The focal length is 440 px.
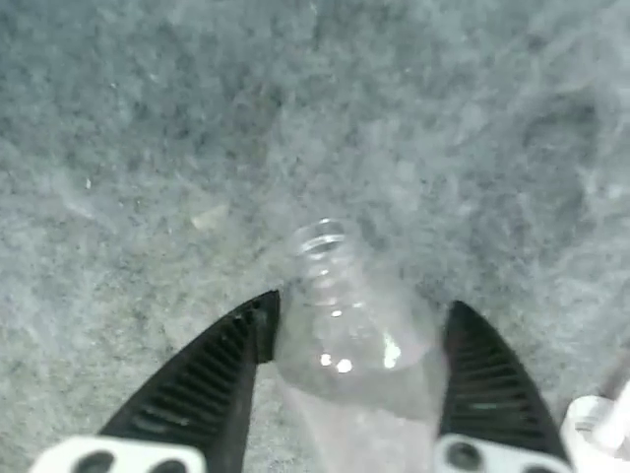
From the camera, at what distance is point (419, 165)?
112 mm

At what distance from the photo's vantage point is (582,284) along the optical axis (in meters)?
0.127

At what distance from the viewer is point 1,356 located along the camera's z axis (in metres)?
0.142

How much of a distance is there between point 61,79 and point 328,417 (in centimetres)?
11.6

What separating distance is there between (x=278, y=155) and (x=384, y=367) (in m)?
0.065

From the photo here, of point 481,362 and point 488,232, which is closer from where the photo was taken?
point 481,362

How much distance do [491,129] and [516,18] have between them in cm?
2.5

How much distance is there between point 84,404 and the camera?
0.492 feet

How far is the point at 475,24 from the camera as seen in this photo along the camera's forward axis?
3.96 inches

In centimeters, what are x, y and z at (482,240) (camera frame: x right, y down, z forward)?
(4.3, 0.1, 12.1)

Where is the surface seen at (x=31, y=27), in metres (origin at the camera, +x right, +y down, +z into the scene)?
(-0.068, -0.049, 0.102)

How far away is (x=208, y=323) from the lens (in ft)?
0.437

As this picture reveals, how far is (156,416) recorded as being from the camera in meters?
0.082

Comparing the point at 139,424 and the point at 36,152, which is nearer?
the point at 139,424

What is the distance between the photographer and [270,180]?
11.5 centimetres

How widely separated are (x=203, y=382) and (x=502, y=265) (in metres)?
0.084

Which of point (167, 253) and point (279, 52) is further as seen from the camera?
point (167, 253)

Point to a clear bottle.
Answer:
(354, 370)
